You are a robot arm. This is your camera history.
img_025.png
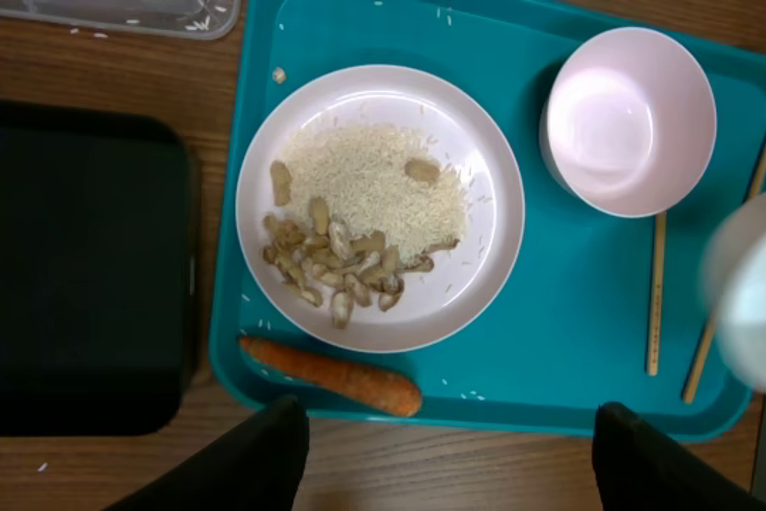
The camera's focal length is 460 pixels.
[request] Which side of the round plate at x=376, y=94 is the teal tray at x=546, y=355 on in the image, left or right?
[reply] right
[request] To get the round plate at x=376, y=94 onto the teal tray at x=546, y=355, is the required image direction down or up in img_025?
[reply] down
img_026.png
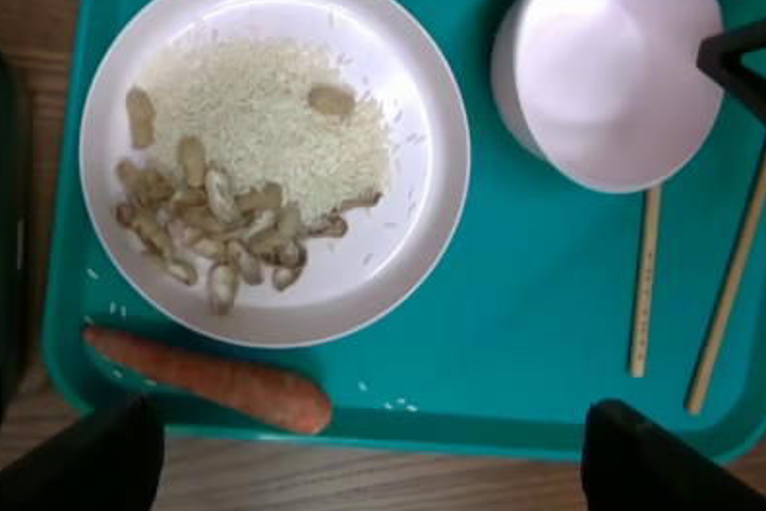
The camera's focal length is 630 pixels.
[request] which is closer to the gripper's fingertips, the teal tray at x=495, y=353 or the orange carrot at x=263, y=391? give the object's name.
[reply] the orange carrot
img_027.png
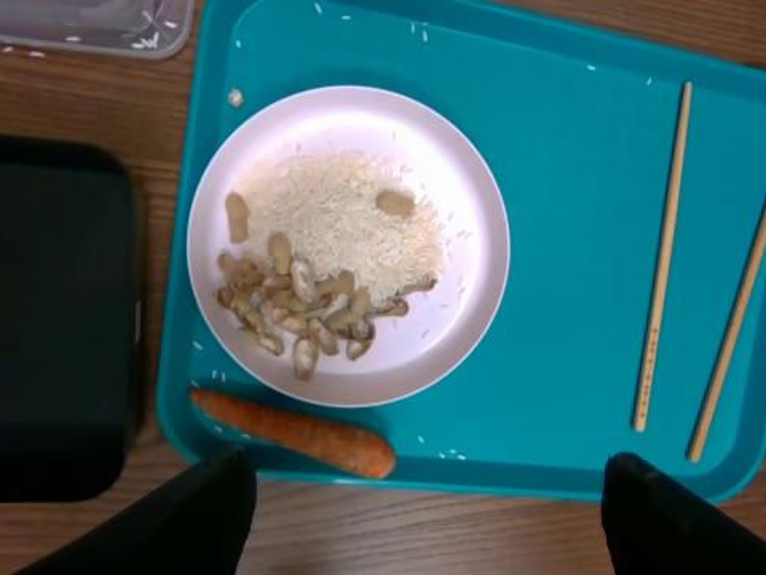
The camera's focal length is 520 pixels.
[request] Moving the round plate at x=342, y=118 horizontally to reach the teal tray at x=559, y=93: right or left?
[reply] right
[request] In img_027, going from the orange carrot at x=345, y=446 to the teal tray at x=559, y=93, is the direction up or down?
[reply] up
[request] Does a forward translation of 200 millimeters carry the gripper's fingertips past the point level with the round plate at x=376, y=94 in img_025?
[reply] no
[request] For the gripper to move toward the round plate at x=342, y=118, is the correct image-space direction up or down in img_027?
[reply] up
